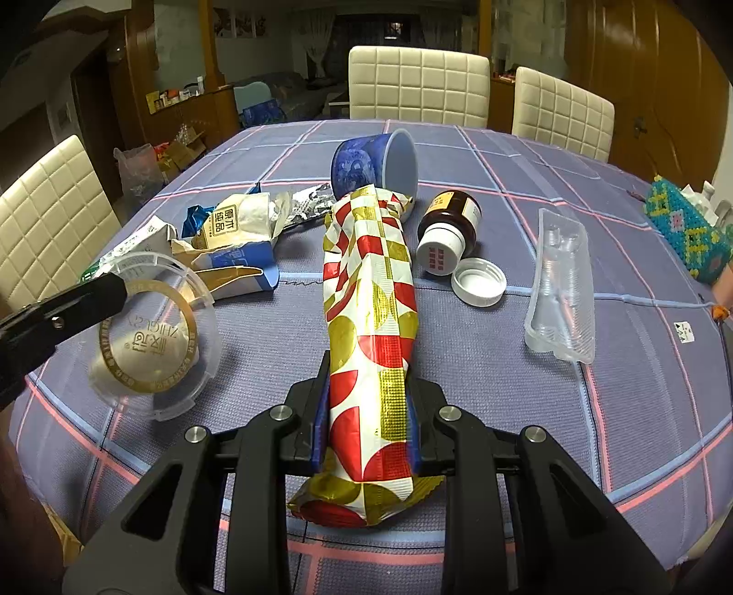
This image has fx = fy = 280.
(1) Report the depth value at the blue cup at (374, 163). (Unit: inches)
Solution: ~7.2 inches
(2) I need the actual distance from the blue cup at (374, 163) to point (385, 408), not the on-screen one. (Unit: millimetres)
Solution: ~162 millimetres
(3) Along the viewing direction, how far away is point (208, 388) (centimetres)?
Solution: ~14.0 centimetres
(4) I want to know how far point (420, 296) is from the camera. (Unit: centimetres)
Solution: ~18.7 centimetres
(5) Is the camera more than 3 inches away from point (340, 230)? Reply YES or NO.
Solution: YES
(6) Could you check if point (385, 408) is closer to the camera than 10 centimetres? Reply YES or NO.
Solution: YES
